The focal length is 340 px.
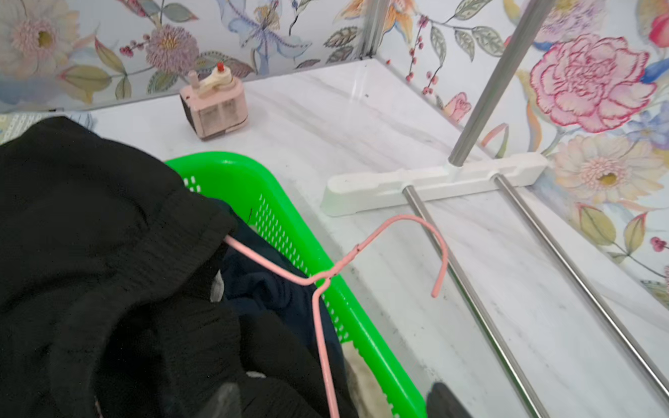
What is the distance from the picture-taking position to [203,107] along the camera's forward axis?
1.548ft

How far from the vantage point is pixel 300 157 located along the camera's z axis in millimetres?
523

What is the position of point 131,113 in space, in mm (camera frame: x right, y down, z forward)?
(-314, -137, 519)

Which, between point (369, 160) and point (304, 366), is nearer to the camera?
point (304, 366)

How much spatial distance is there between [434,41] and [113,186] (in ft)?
2.196

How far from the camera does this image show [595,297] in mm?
414

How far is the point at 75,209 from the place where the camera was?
0.608 feet

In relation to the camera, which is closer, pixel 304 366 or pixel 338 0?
pixel 304 366

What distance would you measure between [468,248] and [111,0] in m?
0.629

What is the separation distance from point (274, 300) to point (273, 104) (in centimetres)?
40.1

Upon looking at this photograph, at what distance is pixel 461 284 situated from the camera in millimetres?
397

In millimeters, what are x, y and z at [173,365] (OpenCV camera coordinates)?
(-80, 73, 167)

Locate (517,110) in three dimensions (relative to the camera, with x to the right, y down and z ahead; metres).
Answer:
(0.321, -0.161, 0.598)

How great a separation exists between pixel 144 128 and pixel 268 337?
423mm

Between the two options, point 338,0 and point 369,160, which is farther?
point 338,0

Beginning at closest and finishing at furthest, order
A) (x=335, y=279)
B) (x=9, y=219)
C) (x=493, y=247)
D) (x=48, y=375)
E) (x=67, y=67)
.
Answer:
1. (x=48, y=375)
2. (x=9, y=219)
3. (x=335, y=279)
4. (x=493, y=247)
5. (x=67, y=67)

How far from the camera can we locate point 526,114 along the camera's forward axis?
0.588 metres

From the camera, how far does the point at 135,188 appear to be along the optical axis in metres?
0.197

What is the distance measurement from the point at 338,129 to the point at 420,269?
0.896 ft

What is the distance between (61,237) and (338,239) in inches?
11.88

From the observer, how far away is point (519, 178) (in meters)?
0.552

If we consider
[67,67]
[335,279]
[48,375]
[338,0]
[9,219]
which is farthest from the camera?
[338,0]

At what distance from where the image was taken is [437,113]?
711 millimetres
